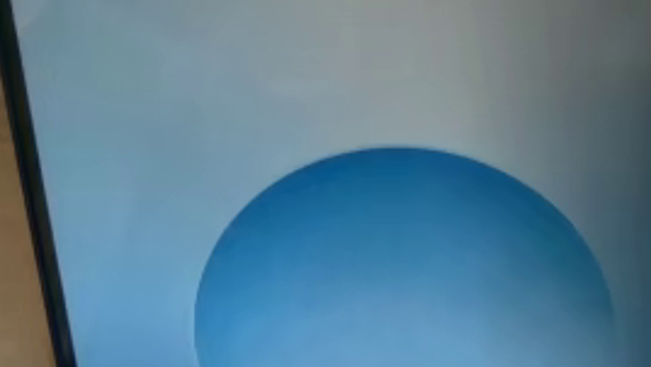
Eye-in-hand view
Q1. How far away does pixel (465, 49) sit from the point where this was shot? A rough figure will do. Tell me briefly.
A1. 7 centimetres from the camera.

Q2. I'm wondering how far pixel (465, 49) is from pixel (161, 288). A rough figure will do. Tell me briefly.
A2. They're about 4 centimetres apart.

Q3. How far does pixel (142, 176) lie from the point of view of this shot? A rough figure will do. Tell me briefly.
A3. The depth is 8 centimetres.

